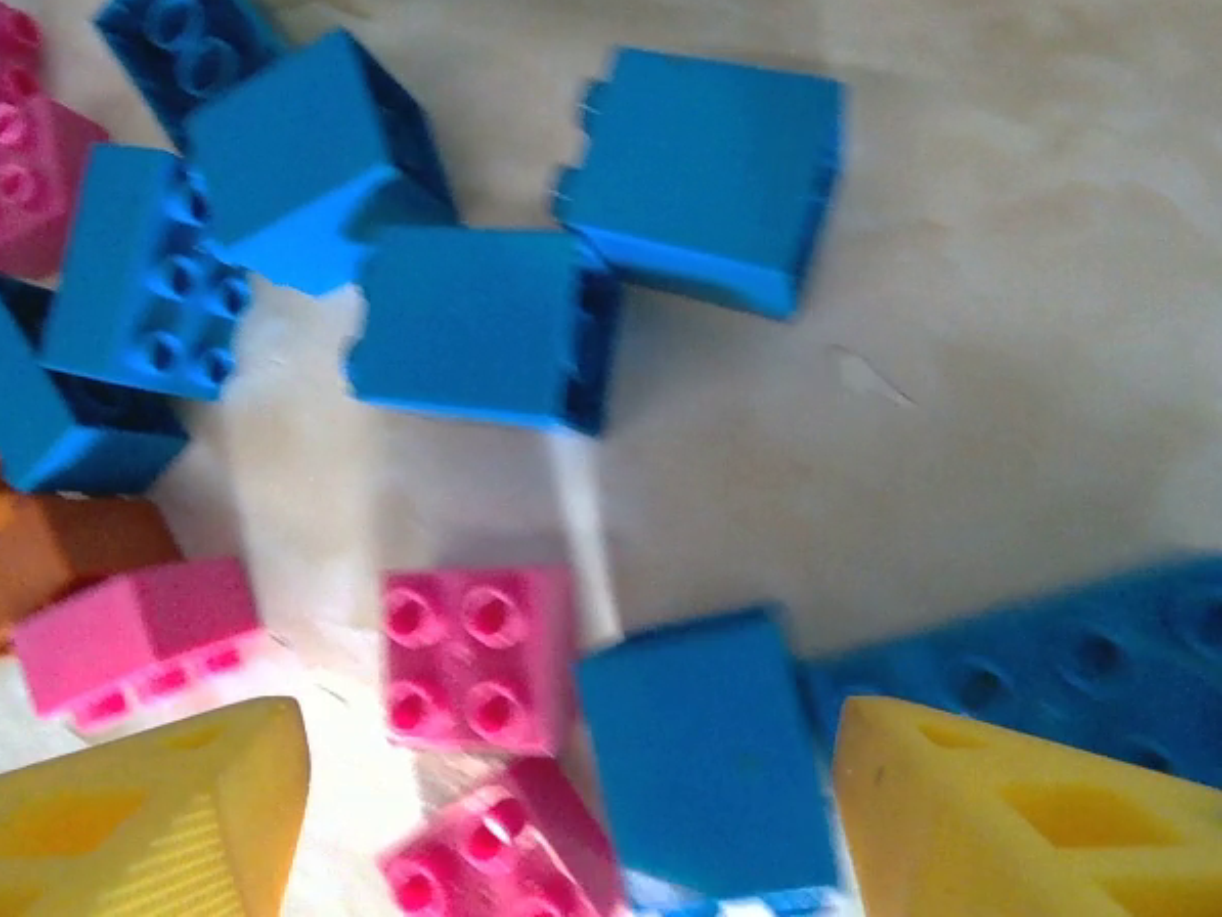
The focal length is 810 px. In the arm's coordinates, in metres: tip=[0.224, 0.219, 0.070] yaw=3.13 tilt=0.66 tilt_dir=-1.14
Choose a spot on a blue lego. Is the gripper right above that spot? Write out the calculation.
Blue lego: pixel (696, 721)
Spot straight below the gripper: (633, 694)
Offset right in the picture ≈ 0.009 m
Offset up in the picture ≈ -0.003 m
Picture right, in the arm's axes = (cos(yaw), sin(yaw)) = (cos(3.13), sin(3.13)) = (-1.000, 0.012)
Picture up, in the arm's axes = (-sin(yaw), cos(yaw)) = (-0.012, -1.000)
Move = offset right × picture right + offset up × picture up = 0.009 × (-1.000, 0.012) + (-0.003) × (-0.012, -1.000) = (-0.009, 0.003) m
Target = tip + move = (0.224, 0.219) + (-0.009, 0.003) = (0.215, 0.222) m
Distance to move = √((-0.009)² + 0.003²) = 0.009 m
Lined up (within 0.02 m)? 0.009 < 0.02, so yes
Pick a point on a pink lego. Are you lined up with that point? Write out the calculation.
Pink lego: pixel (482, 641)
Spot straight below the gripper: (633, 694)
Offset right in the picture ≈ -0.028 m
Offset up in the picture ≈ 0.007 m
Picture right, in the arm's axes = (cos(yaw), sin(yaw)) = (cos(3.13), sin(3.13)) = (-1.000, 0.012)
Picture up, in the arm's axes = (-sin(yaw), cos(yaw)) = (-0.012, -1.000)
Move = offset right × picture right + offset up × picture up = -0.028 × (-1.000, 0.012) + 0.007 × (-0.012, -1.000) = (0.028, -0.007) m
Target = tip + move = (0.224, 0.219) + (0.028, -0.007) = (0.252, 0.212) m
Distance to move = √(0.028² + (-0.007)²) = 0.029 m
Lined up (within 0.02 m)? 0.029 ≥ 0.02, so no
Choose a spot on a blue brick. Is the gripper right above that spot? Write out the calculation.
Blue brick: pixel (64, 430)
Spot straight below the gripper: (633, 694)
Offset right in the picture ≈ -0.116 m
Offset up in the picture ≈ 0.046 m
Picture right, in the arm's axes = (cos(yaw), sin(yaw)) = (cos(3.13), sin(3.13)) = (-1.000, 0.012)
Picture up, in the arm's axes = (-sin(yaw), cos(yaw)) = (-0.012, -1.000)
Move = offset right × picture right + offset up × picture up = -0.116 × (-1.000, 0.012) + 0.046 × (-0.012, -1.000) = (0.115, -0.047) m
Target = tip + move = (0.224, 0.219) + (0.115, -0.047) = (0.339, 0.172) m
Distance to move = √(0.115² + (-0.047)²) = 0.124 m
Lined up (within 0.02 m)? 0.124 ≥ 0.02, so no
